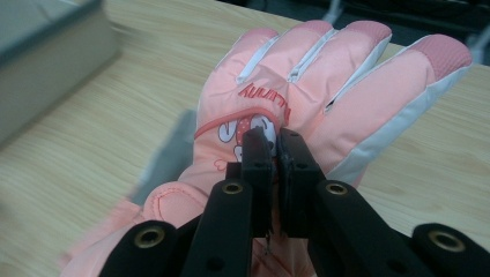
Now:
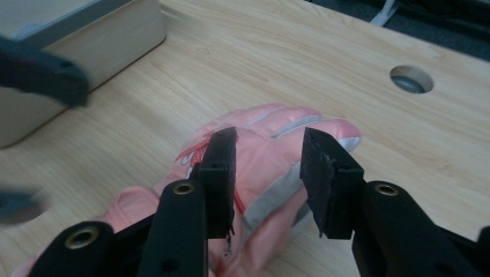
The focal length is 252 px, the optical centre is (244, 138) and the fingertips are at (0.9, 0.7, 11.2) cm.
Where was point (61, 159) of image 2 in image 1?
[31, 169]
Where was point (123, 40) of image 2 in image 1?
[78, 57]
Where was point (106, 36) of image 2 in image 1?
[62, 55]
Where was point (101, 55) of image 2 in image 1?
[59, 73]
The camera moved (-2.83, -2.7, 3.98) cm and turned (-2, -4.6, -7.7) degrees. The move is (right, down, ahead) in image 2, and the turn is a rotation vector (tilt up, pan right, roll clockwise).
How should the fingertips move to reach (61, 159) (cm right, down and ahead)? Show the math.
Match in image 1: (31, 169)
Lens distortion: small
With the camera's turn undone = (31, 169) rotated by (2, 4.6, 7.7) degrees = (62, 133)
Parallax in y = 133 − 159 = -26 px
Pixels from centre = 133 − 138 = -5 px
Depth = (focal length × move down − pixels from centre × move ahead) ÷ parallax = (252 × (-2.7) − (-5) × 3.98) ÷ (-26) = (-680.4 − (-19.9)) ÷ (-26) = -660.5 ÷ (-26) = 25.4 cm
Right of the camera ≈ -18.6 cm
Down from the camera ≈ 2.2 cm
From the fingertips = (right, down, depth) − fingertips = (-18.6, 2.2, 25.4) − (0.9, 0.7, 11.2) = (-19.5, 1.5, 14.2) cm
Between the fingers? no
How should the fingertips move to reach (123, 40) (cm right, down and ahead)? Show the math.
Match in image 1: (78, 57)
Lens distortion: small
With the camera's turn undone = (78, 57) rotated by (2, 4.6, 7.7) degrees = (116, 32)
Parallax in y = 32 − 40 = -8 px, too small to triangulate
Depth by eye ≈ 29.3 cm
Right of the camera = (x − centre x) × depth ÷ focal length = (123 − 244) × 29.3 ÷ 252 = -14.1 cm
Down from the camera = (y − centre y) × depth ÷ focal length = (40 − 138) × 29.3 ÷ 252 = -11.4 cm
From the fingertips = (right, down, depth) − fingertips = (-14.1, -11.4, 29.3) − (0.9, 0.7, 11.2) = (-15.0, -12.1, 18.1) cm
Between the fingers? no
